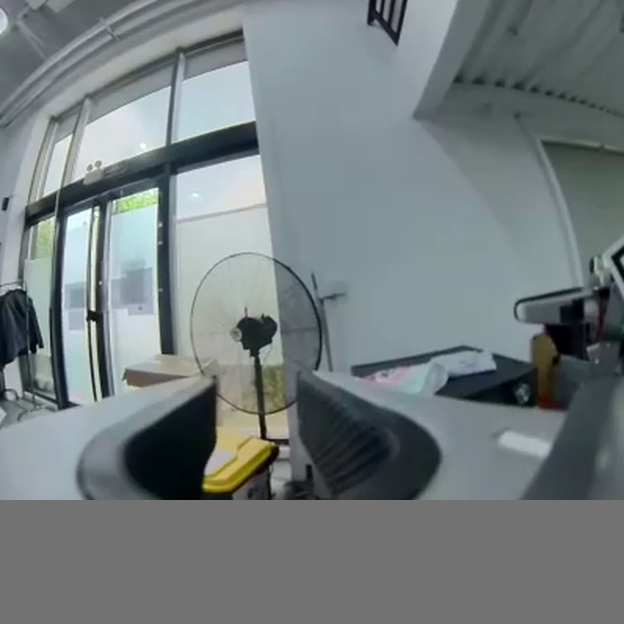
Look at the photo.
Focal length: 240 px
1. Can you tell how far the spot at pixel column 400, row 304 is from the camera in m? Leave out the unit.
1.42
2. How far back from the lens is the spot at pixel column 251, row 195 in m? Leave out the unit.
1.92
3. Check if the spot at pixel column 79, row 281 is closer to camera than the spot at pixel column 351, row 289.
Nope
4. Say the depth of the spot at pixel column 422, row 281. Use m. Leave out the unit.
1.45
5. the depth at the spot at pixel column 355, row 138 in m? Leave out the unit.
1.62
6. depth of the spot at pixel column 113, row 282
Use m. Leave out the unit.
1.74
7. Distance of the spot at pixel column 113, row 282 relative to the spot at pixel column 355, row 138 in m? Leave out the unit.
2.45
